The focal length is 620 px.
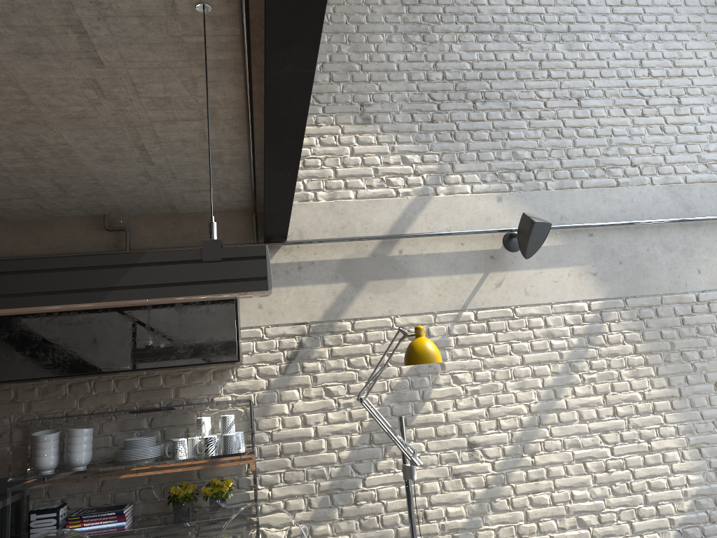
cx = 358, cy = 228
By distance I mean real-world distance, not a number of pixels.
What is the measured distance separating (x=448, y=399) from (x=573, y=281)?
1.19 m

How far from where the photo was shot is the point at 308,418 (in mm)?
3748

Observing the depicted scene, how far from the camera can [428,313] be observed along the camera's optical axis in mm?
4016

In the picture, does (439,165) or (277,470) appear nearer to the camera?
(277,470)

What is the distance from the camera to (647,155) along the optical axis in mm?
4534

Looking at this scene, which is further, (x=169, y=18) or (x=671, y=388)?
(x=671, y=388)

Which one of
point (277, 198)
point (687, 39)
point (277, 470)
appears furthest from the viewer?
point (687, 39)

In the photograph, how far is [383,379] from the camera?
388 cm

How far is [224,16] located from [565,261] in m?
3.11

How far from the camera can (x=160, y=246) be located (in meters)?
3.86

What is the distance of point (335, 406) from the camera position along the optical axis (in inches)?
149

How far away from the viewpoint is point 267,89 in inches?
73.8

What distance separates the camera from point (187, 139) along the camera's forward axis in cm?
276

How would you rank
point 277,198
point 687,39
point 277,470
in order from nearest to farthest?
point 277,198
point 277,470
point 687,39

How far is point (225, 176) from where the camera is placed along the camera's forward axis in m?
3.31

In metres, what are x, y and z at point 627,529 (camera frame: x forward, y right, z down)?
(3.88, 1.69, 1.88)

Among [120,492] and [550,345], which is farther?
[550,345]

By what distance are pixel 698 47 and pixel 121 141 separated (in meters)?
4.37

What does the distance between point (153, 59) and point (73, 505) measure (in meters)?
2.66

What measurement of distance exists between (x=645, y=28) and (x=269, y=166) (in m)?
3.66

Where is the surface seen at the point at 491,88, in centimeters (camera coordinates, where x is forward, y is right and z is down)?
(448, 96, -101)

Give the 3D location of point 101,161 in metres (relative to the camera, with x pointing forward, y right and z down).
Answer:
(2.94, -1.22, -0.32)

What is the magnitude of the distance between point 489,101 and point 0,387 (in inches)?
142
